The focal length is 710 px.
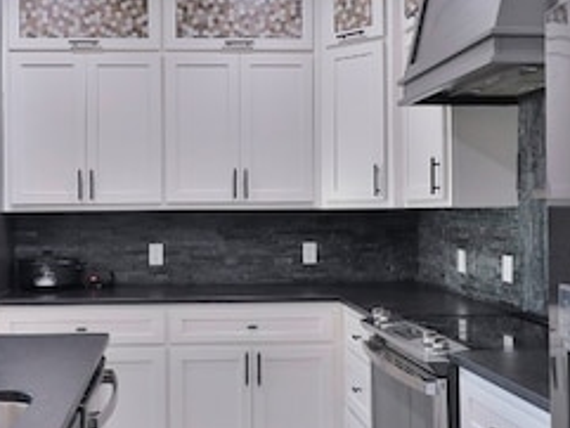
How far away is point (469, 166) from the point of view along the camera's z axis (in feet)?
10.4

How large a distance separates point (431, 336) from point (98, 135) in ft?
6.98

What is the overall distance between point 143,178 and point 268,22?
3.61 feet

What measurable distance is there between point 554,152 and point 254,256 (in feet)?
9.57

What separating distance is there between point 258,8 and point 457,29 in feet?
5.81

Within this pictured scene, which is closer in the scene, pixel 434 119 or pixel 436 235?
pixel 434 119

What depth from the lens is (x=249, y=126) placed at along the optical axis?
12.7 ft

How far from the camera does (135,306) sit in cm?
355

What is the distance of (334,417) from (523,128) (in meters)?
1.70

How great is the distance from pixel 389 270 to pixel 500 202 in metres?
1.24

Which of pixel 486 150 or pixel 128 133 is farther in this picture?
pixel 128 133

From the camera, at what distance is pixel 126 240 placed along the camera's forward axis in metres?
4.10

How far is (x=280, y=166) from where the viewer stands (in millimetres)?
3904

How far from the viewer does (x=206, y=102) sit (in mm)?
3832

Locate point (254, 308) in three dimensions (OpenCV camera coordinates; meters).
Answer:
(-0.17, 0.48, 3.64)

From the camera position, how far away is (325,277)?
4245mm

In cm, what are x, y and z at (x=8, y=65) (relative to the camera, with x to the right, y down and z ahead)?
(-150, -80, 365)

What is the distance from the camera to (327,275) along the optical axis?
4.24 metres

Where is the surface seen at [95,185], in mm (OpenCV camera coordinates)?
(-1038, -156, 3747)

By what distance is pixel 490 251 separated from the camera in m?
3.34
